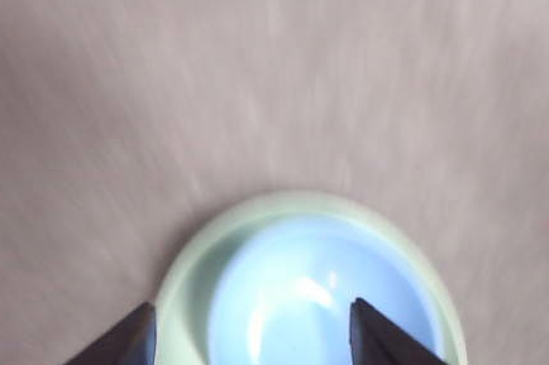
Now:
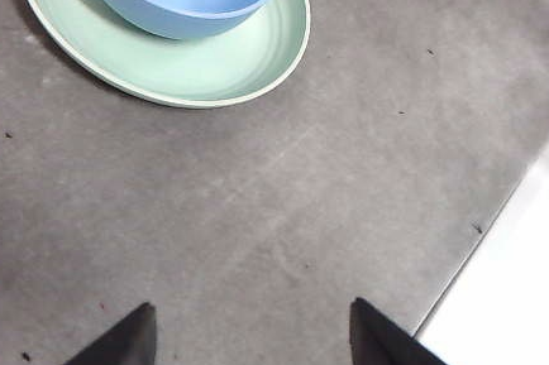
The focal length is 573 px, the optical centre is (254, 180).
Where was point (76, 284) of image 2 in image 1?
out of view
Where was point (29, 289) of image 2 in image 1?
out of view
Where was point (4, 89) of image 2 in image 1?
out of view
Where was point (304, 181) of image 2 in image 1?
out of view
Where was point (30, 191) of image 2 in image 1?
out of view
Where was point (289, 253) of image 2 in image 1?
out of view
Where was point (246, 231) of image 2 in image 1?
out of view
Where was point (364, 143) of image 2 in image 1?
out of view
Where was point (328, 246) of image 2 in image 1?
out of view
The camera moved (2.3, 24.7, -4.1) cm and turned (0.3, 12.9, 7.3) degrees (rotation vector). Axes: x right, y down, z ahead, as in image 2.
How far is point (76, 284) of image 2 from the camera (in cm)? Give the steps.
Match in image 1: out of view, so can't triangulate
Depth by eye ≈ 30.5 cm
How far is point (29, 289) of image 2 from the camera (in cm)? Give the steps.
Match in image 1: out of view, so can't triangulate
Depth by eye ≈ 29.5 cm
